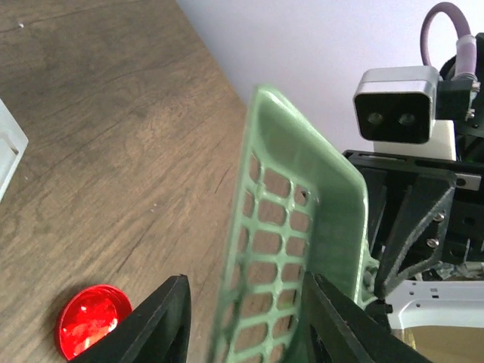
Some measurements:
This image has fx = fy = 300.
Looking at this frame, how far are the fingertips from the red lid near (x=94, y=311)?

roughly 22.7 cm

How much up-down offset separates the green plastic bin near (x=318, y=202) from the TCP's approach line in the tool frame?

Approximately 1.1 cm up.

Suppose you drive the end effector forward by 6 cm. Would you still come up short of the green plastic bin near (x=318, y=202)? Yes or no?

no

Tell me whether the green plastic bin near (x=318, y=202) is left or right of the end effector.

The answer is right.

